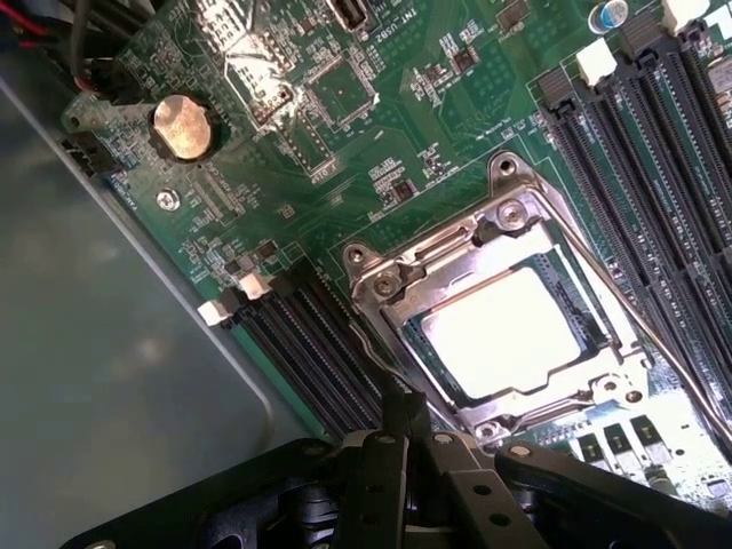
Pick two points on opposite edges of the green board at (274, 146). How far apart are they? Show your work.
Actual size ≈ 14.3 cm
Edges: (112, 154), (547, 134)
Apparent size = √((547 − 112)² + (154 − 134)²) = 435 px
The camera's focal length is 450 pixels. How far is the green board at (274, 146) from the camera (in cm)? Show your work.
Depth = focal length × actual size ÷ apparent size = 450 × 14.3 ÷ 435 = 14.8 cm
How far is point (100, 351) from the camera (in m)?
0.14
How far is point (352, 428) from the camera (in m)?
0.18
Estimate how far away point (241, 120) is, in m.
0.14
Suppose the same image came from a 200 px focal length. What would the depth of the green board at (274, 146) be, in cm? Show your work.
Depth = focal length × actual size ÷ apparent size = 200 × 14.3 ÷ 435 = 6.6 cm
